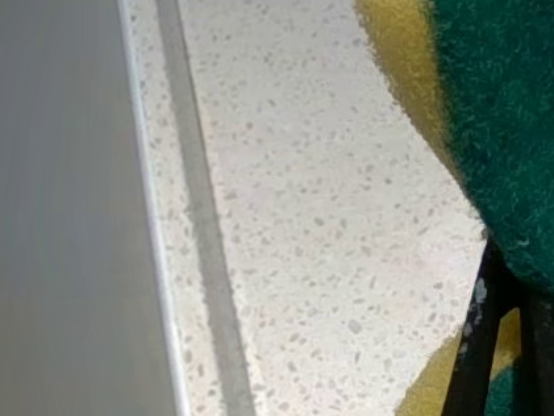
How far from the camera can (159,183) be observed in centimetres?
35.3

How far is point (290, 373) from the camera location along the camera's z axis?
0.343 m

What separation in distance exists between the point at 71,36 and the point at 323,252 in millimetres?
124

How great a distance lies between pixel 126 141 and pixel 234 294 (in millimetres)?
73

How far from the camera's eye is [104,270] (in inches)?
11.45

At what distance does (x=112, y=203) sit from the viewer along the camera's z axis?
12.44 inches

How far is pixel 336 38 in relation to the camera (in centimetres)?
43.3

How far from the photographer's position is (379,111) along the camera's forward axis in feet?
1.305

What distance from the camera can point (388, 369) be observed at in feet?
1.087

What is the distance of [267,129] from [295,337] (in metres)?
0.108

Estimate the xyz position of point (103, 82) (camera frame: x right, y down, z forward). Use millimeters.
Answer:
(-62, -47, 354)

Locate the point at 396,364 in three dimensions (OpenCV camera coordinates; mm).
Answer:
(47, 61, 332)

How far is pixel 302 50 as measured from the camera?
1.424 feet

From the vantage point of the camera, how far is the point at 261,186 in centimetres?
39.5

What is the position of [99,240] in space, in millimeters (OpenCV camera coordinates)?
(-54, 11, 296)
